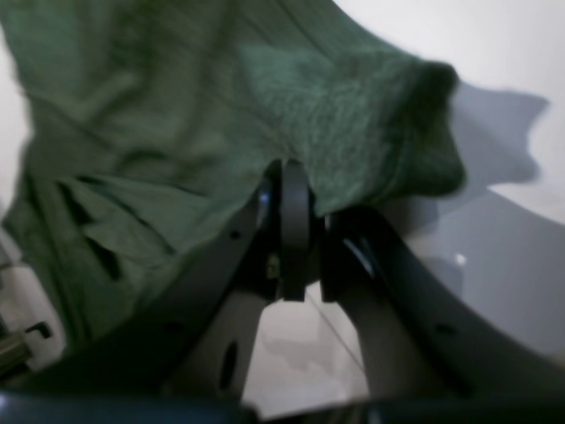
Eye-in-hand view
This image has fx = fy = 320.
The segment joining the surface at (254, 401) and the surface at (480, 178) has a length of 0.257 meters.
The segment joining the surface at (554, 251) and the surface at (535, 228) has a length of 0.011 meters.
The segment joining the surface at (263, 387) and the surface at (402, 337) has a length of 0.241 meters.
The surface at (254, 401) sits 0.280 meters from the camera.
From where the picture was taken, the surface at (263, 387) is about 0.264 meters away.
The camera is separated from the surface at (554, 251) by 0.117 meters.
Looking at the surface at (402, 337) and the surface at (426, 29), the camera sits closer to the surface at (402, 337).
